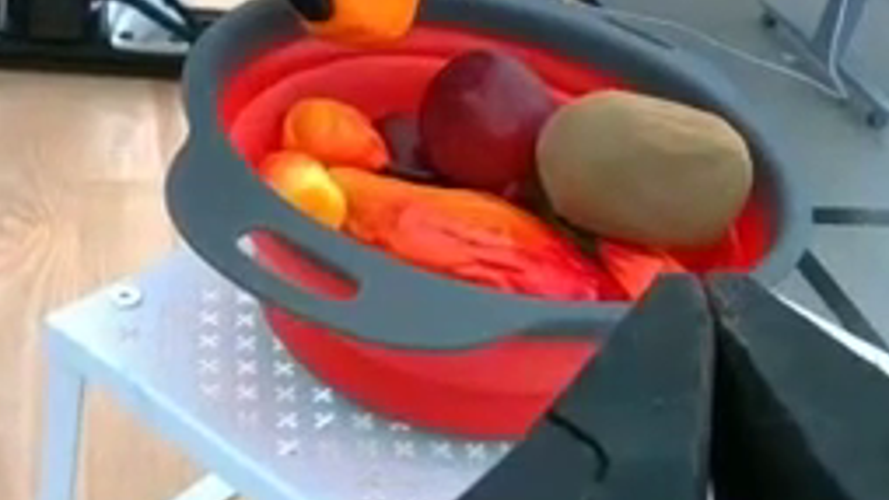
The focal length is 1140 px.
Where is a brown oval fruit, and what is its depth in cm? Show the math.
Pixel: (638, 159)
Edges: (537, 147), (745, 193)
Apparent size = √((745 - 537)² + (193 - 147)²) = 213 px
Actual size ≈ 6.8 cm
Distance from the camera = focal length · actual size / apparent size = 1140 · 6.8 / 213 = 36.4 cm
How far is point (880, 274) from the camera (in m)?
2.581
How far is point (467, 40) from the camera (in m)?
0.441
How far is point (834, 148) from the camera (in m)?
3.105
